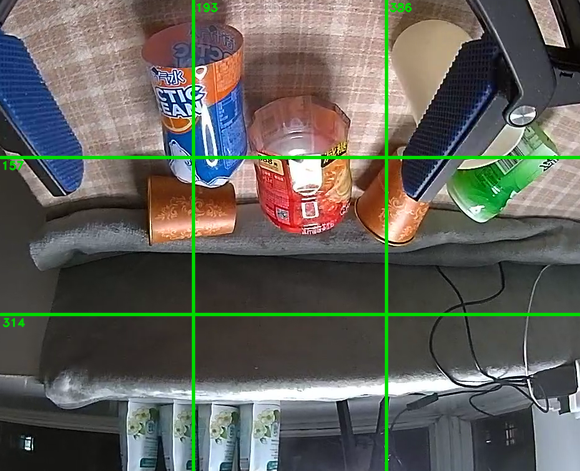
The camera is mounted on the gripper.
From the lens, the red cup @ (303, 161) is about 25.9 centimeters away.
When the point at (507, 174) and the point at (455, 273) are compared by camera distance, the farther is the point at (455, 273).
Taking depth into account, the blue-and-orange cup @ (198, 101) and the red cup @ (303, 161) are 8.1 centimeters apart.
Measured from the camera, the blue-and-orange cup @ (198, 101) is 22.2 centimeters away.
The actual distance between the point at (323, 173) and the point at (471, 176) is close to 15.6 centimeters.
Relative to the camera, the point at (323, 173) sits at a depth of 27.4 centimeters.
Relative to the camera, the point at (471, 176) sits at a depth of 33.0 centimeters.
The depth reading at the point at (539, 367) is 40.4 centimeters.
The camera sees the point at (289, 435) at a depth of 101.9 centimeters.
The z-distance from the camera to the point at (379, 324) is 40.8 centimeters.
